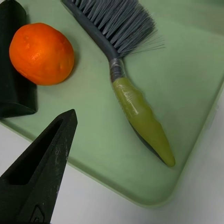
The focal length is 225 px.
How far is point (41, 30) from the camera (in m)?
0.26
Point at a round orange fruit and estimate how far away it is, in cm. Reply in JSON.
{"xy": [41, 53], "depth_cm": 25.6}
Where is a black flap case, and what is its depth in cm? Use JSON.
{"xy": [0, 69], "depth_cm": 30.1}
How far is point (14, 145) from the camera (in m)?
0.32
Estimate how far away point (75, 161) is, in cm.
28.8
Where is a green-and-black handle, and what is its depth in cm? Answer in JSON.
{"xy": [139, 110], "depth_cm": 25.1}
